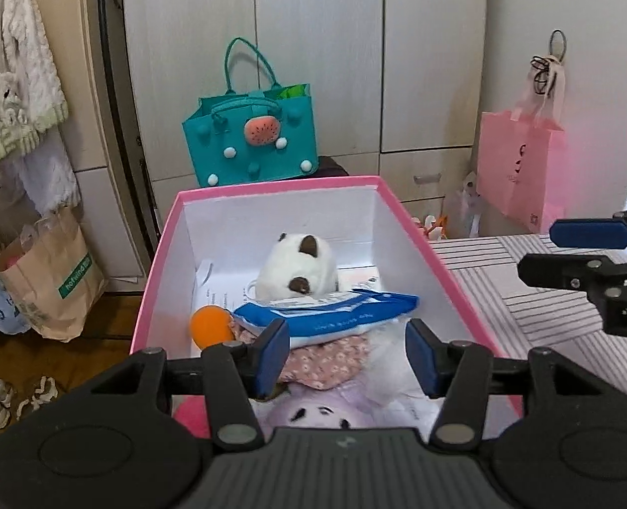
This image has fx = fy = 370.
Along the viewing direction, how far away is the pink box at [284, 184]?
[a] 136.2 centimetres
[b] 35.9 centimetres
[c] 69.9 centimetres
b
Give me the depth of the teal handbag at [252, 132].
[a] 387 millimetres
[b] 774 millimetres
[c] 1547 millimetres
b
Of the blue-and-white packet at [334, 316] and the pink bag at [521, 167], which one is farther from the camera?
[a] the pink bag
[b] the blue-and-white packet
a
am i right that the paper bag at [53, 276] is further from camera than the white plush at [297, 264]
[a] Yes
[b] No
a
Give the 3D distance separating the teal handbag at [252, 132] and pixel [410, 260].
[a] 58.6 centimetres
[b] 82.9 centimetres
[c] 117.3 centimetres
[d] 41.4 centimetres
a
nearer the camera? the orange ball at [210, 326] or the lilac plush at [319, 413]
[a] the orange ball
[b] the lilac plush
b
